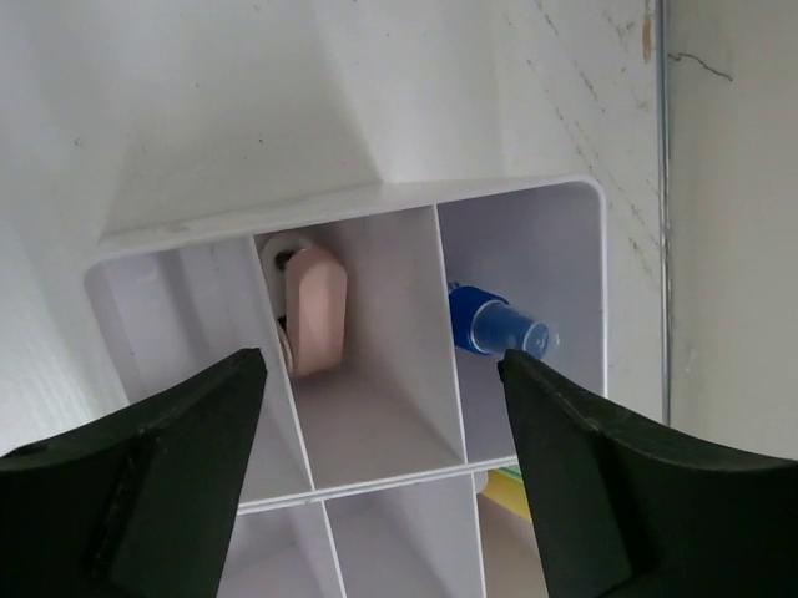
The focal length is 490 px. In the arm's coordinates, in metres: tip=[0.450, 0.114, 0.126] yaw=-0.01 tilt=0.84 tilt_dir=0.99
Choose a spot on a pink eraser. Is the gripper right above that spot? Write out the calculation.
Pink eraser: pixel (314, 308)
Where the gripper would land: (300, 312)
Error right in the image ~ 0.007 m
Error up in the image ~ 0.001 m
Image right, in the arm's axes = (cos(yaw), sin(yaw)) = (cos(-0.01), sin(-0.01)) = (1.000, -0.010)
Image up, in the arm's axes = (-sin(yaw), cos(yaw)) = (0.010, 1.000)
Move = error right * image right + error up * image up = 0.007 * (1.000, -0.010) + 0.001 * (0.010, 1.000) = (0.007, 0.001) m
Goal = tip + move = (0.450, 0.114) + (0.007, 0.001) = (0.457, 0.115) m
Distance to move = sqrt(0.007**2 + 0.001**2) = 0.007 m
Lined up (within 0.02 m)? 0.007 < 0.02, so yes
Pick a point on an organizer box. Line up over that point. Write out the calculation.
Organizer box: pixel (374, 204)
Where the gripper would land: (300, 312)
Error right in the image ~ 0.003 m
Error up in the image ~ 0.046 m
Image right, in the arm's axes = (cos(yaw), sin(yaw)) = (cos(-0.01), sin(-0.01)) = (1.000, -0.010)
Image up, in the arm's axes = (-sin(yaw), cos(yaw)) = (0.010, 1.000)
Move = error right * image right + error up * image up = 0.003 * (1.000, -0.010) + 0.046 * (0.010, 1.000) = (0.003, 0.046) m
Goal = tip + move = (0.450, 0.114) + (0.003, 0.046) = (0.453, 0.160) m
Distance to move = sqrt(0.003**2 + 0.046**2) = 0.046 m
Lined up before moving (within 0.02 m)? 0.046 >= 0.02, so no
